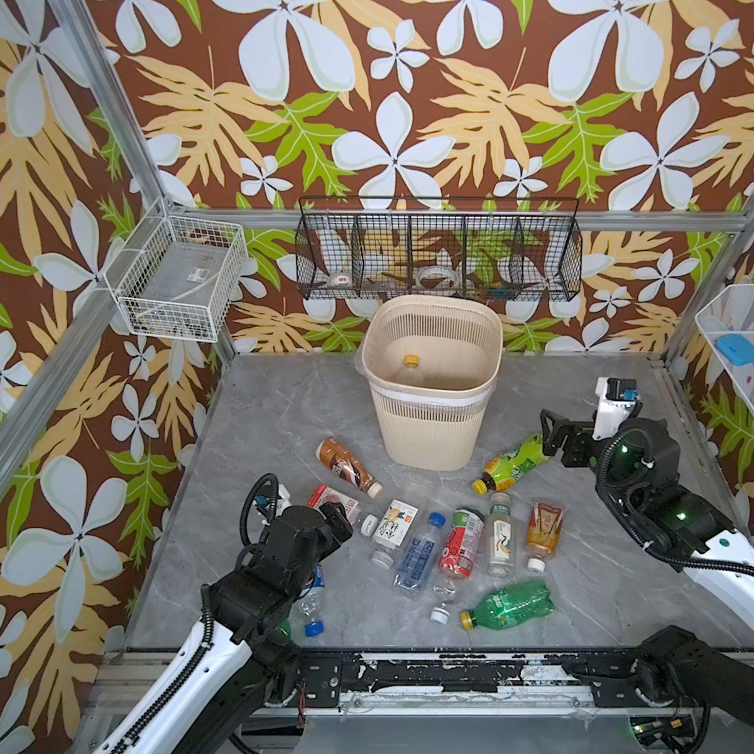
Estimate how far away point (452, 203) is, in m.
0.930
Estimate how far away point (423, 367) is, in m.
1.054
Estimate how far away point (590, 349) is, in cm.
125.1
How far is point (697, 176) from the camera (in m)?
0.891
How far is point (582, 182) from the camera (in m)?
0.896
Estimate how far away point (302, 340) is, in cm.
123.1
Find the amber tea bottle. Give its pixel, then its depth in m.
(545, 521), 0.876 m
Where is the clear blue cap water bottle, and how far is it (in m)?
(414, 568), 0.821 m
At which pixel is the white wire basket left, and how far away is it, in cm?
(177, 278), 86.3 cm
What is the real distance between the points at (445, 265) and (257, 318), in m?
0.503
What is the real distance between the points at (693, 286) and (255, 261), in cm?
102.4
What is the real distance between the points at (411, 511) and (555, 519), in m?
0.276
